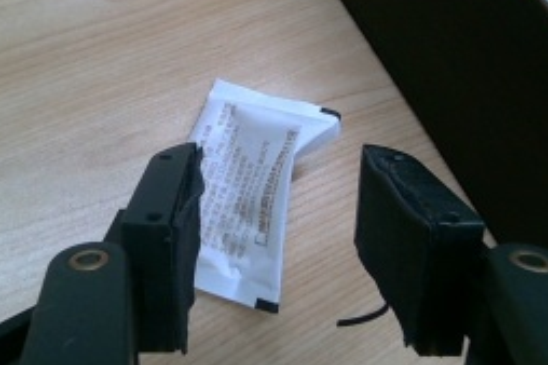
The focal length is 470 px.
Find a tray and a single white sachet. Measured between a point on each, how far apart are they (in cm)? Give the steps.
Tray: at (451, 37), depth ≈ 15.3 cm
Single white sachet: at (249, 191), depth ≈ 14.4 cm
Offset in the image plane ≈ 8.3 cm
Depth offset = 15.3 - 14.4 = 0.9 cm
Total distance = sqrt(offset in the image plane^2 + depth offset^2) = sqrt(8.3^2 + 0.9^2) = 8.3 cm
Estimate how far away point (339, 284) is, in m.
0.150
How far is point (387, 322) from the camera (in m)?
0.149
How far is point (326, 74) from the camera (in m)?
0.179
